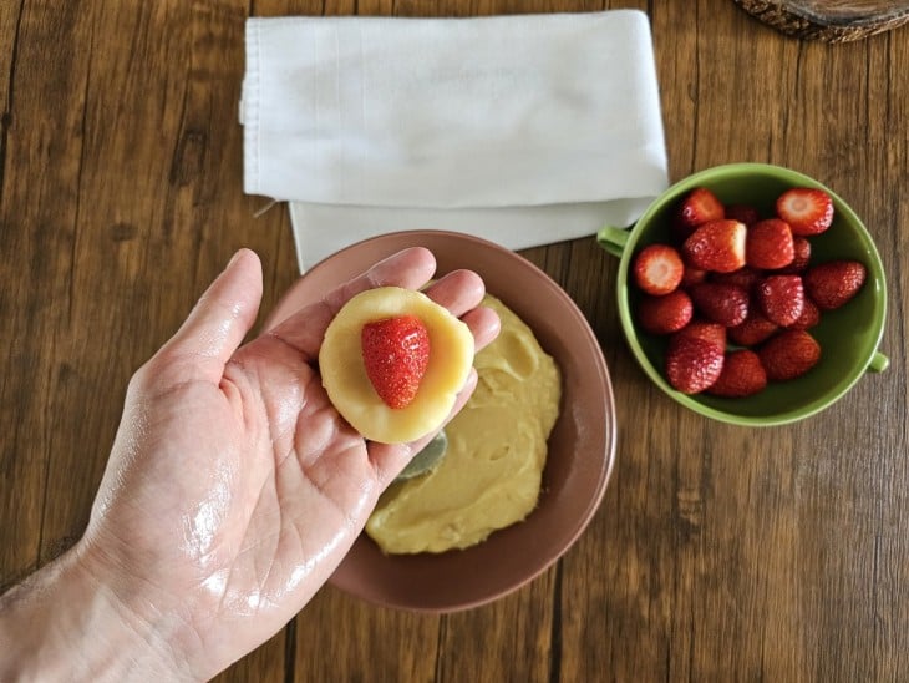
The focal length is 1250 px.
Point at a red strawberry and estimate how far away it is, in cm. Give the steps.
Location: (395, 357)
Edges: (395, 318), (396, 408)
Size in the image = √((396 − 395)² + (408 − 318)²) = 90 px
True size ≈ 4.2 cm
Depth = focal length × true size / size in the image = 1250 × 4.2 / 90 = 58.3 cm
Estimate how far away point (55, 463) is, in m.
0.675
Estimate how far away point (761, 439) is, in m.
0.676
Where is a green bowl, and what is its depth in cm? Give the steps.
Location: (831, 333)
Edges: (649, 208), (863, 373)
Size in the image = √((863 − 649)² + (373 − 208)²) = 270 px
True size ≈ 14.1 cm
Depth = focal length × true size / size in the image = 1250 × 14.1 / 270 = 65.3 cm
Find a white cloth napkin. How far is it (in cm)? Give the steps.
Location: (453, 126)
Edges: (244, 126), (659, 122)
Size in the image = √((659 − 244)² + (126 − 122)²) = 415 px
True size ≈ 23.1 cm
Depth = focal length × true size / size in the image = 1250 × 23.1 / 415 = 69.6 cm
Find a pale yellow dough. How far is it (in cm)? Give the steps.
Location: (481, 453)
Edges: (414, 552), (543, 350)
Size in the image = √((543 − 414)² + (552 − 350)²) = 240 px
True size ≈ 12.3 cm
Depth = focal length × true size / size in the image = 1250 × 12.3 / 240 = 64.1 cm
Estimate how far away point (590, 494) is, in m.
0.620
